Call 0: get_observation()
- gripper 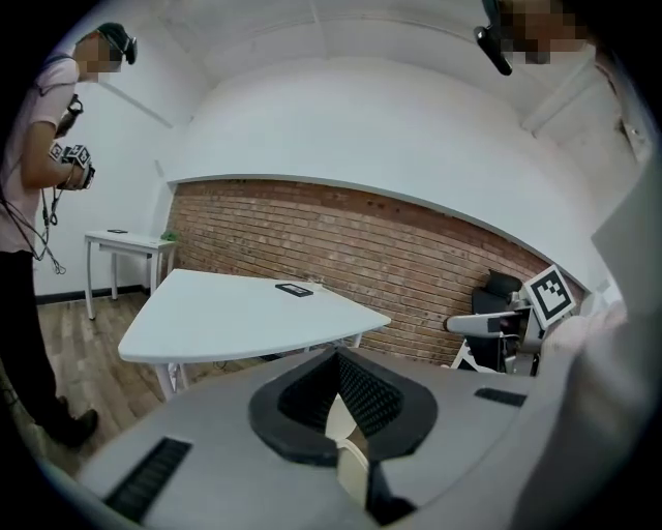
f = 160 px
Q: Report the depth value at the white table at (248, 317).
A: I'd estimate 370 millimetres.
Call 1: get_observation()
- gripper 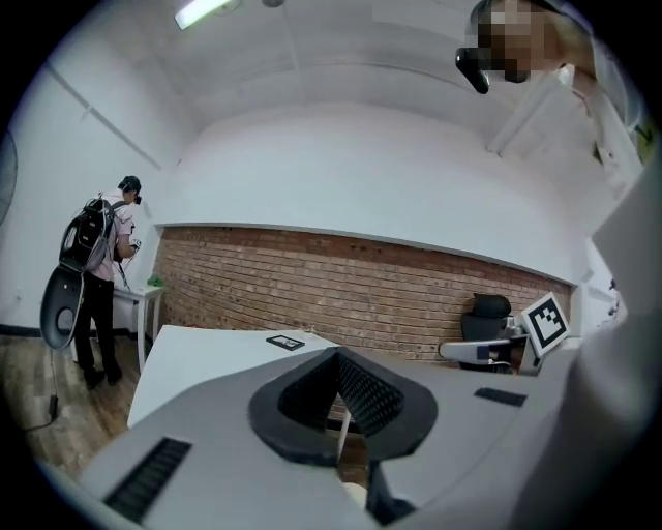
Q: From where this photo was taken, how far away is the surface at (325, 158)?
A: Looks like 1108 millimetres.
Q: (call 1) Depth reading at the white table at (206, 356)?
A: It's 381 millimetres away.
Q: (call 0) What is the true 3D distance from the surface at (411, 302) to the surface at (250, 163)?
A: Approximately 1555 millimetres.
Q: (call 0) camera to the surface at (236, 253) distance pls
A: About 1168 millimetres from the camera.
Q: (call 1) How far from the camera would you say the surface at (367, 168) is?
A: Estimated at 1059 millimetres.
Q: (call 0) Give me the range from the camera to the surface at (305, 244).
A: 1073 millimetres from the camera.
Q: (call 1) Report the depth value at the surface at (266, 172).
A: Roughly 1138 millimetres.
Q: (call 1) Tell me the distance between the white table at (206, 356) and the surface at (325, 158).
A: 1414 millimetres or so.
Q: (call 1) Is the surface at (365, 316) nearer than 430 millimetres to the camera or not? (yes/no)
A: no
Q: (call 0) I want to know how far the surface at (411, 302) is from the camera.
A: About 963 millimetres from the camera.
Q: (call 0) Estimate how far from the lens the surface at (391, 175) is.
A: Somewhere near 842 millimetres.
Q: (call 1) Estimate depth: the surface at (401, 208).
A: 980 millimetres, roughly.
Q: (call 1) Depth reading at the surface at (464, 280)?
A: Roughly 979 millimetres from the viewpoint.
